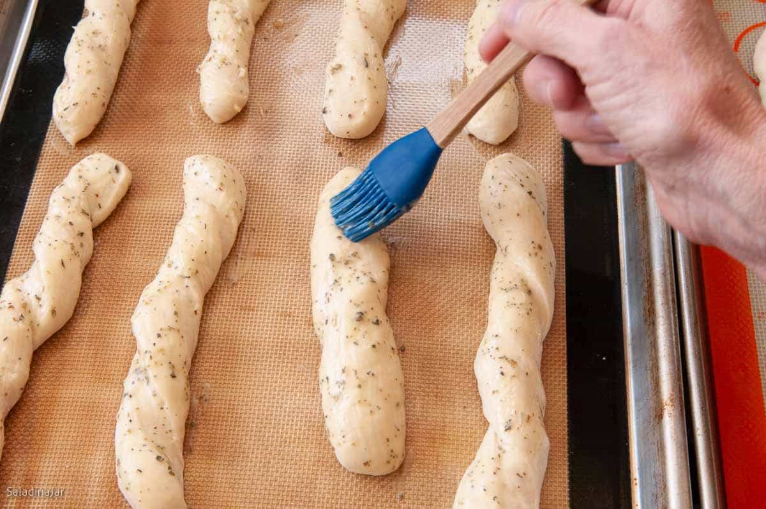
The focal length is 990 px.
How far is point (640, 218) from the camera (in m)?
0.553
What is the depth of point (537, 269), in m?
0.519
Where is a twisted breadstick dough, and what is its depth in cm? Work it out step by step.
Pixel: (357, 345)
Edge pixels: (334, 177), (373, 474)
Size in pixels = sqrt((373 - 334)^2 + (474 - 177)^2) = 300 px
True size ≈ 15.0 cm
Distance from the camera = focal length * true size / size in pixels = 990 * 15.0 / 300 = 49.5 cm
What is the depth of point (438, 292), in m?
0.538
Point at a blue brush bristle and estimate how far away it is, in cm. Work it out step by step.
Pixel: (387, 186)
Edge pixels: (341, 230), (433, 140)
Size in pixels = sqrt((433 - 341)^2 + (230 - 140)^2) = 129 px
True size ≈ 6.6 cm
Distance from the camera = focal length * true size / size in pixels = 990 * 6.6 / 129 = 50.7 cm
